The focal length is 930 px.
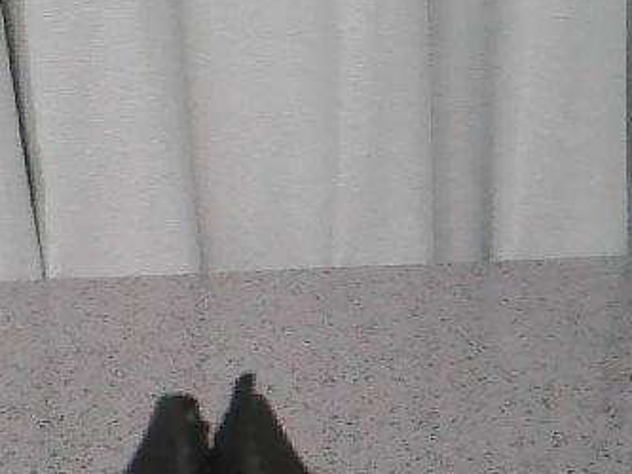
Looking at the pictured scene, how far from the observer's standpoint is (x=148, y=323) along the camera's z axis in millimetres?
550

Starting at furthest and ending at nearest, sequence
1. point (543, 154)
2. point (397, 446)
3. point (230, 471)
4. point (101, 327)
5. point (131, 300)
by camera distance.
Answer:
point (543, 154), point (131, 300), point (101, 327), point (397, 446), point (230, 471)

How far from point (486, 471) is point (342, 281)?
21.2cm

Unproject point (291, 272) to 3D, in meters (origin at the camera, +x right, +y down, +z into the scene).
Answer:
(-0.017, 0.023, 0.629)

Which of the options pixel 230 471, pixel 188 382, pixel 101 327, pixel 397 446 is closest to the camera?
pixel 230 471

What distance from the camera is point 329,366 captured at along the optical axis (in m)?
0.507

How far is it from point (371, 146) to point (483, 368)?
0.167 metres

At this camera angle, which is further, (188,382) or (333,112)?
(333,112)

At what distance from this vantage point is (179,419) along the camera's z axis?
0.336 feet

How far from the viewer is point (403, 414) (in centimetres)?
46.4

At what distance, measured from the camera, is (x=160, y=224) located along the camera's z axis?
1.999 feet

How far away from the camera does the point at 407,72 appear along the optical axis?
592 mm

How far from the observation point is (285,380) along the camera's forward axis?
1.616ft

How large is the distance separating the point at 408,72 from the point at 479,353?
0.181 m

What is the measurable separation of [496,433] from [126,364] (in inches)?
7.61

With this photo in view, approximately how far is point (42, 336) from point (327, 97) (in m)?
0.231

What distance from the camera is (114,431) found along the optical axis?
0.441 meters

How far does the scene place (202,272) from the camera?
65.5cm

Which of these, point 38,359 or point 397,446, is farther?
point 38,359

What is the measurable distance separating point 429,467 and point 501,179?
26.8 cm

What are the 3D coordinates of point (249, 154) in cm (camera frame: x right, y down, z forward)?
(-4.4, -5.6, 62.6)

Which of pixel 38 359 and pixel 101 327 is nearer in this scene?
pixel 38 359

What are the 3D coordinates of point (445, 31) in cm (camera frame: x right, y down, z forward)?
(8.3, -13.3, 61.4)
